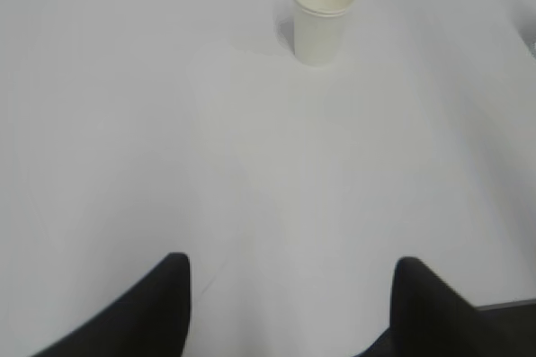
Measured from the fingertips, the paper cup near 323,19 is 15.8 inches away.
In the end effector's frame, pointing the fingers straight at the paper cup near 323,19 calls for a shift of 1.3 inches right and 1.6 inches up.
